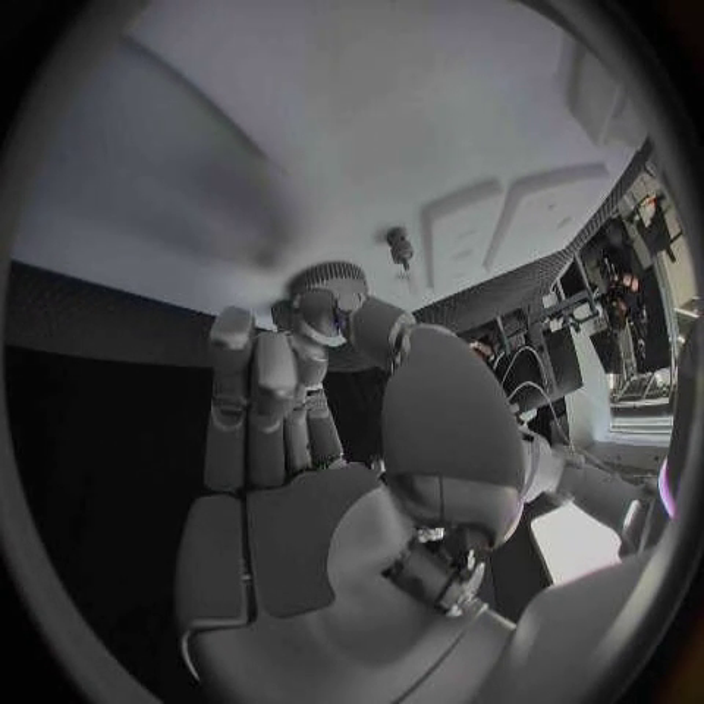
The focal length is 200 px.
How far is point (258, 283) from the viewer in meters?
0.12

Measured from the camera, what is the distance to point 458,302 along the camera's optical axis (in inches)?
11.28

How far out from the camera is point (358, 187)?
0.261 ft

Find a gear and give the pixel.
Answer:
(329,283)

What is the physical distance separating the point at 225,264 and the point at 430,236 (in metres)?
0.13

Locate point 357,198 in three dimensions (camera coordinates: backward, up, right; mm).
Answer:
(-86, 60, 5)

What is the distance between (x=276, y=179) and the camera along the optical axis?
6.6 cm

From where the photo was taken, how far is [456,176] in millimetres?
78

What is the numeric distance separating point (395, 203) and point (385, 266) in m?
0.06

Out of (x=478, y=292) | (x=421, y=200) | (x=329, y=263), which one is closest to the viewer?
(x=421, y=200)

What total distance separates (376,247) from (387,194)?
0.04 metres

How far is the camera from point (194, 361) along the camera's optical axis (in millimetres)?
221

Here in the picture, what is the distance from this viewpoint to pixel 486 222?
0.351ft

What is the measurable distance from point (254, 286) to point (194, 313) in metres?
0.06

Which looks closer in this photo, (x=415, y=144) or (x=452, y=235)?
(x=415, y=144)

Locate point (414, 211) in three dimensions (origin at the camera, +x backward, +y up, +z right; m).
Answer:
(-0.100, 0.064, 0.039)

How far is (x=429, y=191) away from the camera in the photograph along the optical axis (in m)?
0.09

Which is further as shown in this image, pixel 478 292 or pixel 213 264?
pixel 478 292

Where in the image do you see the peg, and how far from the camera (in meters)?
(398, 242), 0.109 meters
